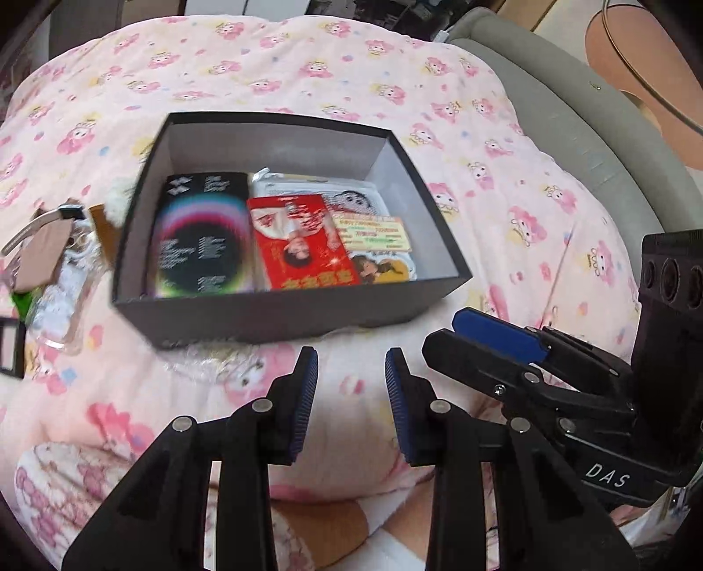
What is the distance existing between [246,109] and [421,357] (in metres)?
0.48

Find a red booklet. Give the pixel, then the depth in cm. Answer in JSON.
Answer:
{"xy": [303, 242], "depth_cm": 25.7}

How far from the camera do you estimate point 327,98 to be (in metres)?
0.48

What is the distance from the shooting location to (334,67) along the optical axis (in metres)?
0.52

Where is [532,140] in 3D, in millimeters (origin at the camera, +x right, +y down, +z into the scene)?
(548, -435, 586)

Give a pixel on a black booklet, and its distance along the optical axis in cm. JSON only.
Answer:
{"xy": [202, 233], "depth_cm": 21.9}

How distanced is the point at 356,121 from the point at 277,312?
0.46 metres

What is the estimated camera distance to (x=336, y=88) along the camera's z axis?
20.05 inches

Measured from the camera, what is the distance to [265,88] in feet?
1.43

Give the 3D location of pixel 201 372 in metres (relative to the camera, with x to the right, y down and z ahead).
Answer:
(-0.131, 0.076, 0.200)

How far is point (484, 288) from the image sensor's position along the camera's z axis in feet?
1.04

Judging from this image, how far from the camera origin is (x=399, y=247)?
0.979ft

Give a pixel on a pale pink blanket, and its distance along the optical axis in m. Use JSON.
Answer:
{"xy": [483, 145], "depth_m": 0.506}

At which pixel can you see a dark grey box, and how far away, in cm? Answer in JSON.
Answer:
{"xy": [281, 316], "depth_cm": 19.8}

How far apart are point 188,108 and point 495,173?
0.58 metres

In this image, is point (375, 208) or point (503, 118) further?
point (503, 118)

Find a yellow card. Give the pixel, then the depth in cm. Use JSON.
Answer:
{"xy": [374, 233], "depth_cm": 29.6}

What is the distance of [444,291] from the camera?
0.24 meters

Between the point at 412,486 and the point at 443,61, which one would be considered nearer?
the point at 412,486

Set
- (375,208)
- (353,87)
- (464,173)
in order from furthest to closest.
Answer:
1. (353,87)
2. (464,173)
3. (375,208)

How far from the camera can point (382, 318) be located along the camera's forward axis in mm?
263

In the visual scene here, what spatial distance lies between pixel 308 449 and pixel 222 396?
0.09 metres
